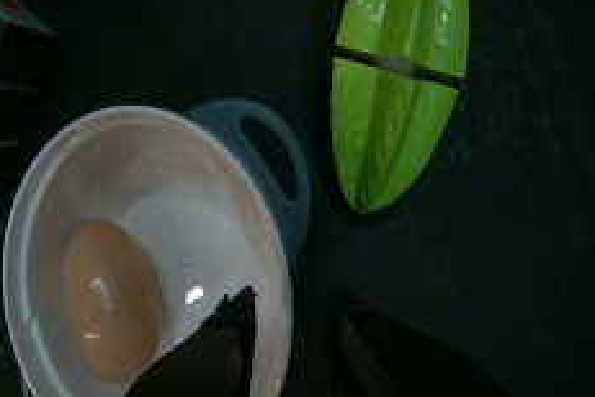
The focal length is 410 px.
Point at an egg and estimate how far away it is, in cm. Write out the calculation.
Pixel: (104, 287)
Edge pixels: (66, 314), (157, 288)
Size in pixels = √((157 - 66)² + (314 - 288)²) = 95 px
True size ≈ 3.7 cm
Distance = focal length · true size / size in pixels = 410 · 3.7 / 95 = 16.0 cm
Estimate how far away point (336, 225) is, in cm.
19.2
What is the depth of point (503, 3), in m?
0.17
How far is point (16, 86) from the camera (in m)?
0.18
